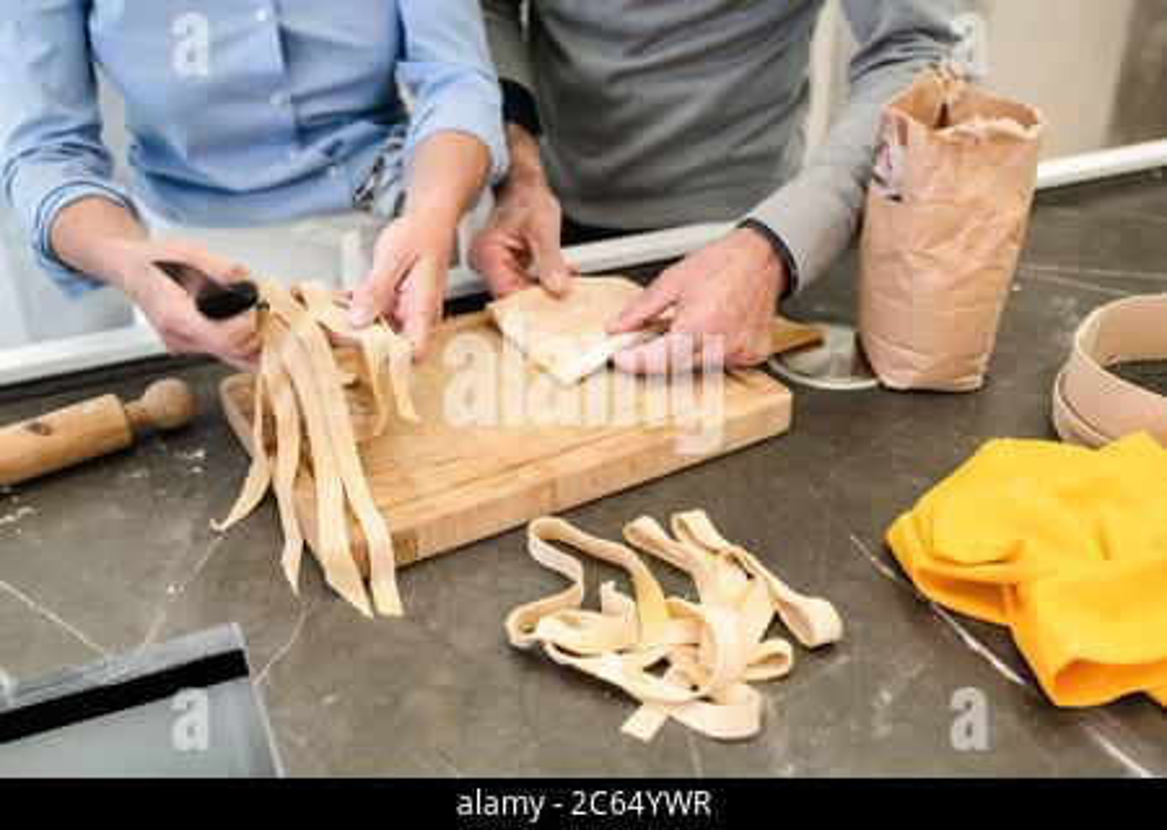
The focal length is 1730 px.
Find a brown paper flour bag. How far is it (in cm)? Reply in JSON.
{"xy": [942, 229], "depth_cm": 115.2}
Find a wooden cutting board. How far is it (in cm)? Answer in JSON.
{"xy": [527, 444], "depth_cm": 113.3}
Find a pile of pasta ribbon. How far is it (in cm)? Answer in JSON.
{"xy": [328, 434], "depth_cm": 109.0}
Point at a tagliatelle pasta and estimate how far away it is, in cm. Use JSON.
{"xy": [672, 623], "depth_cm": 100.6}
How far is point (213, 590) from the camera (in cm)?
104.8
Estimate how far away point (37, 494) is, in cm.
113.2
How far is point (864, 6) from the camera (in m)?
1.35
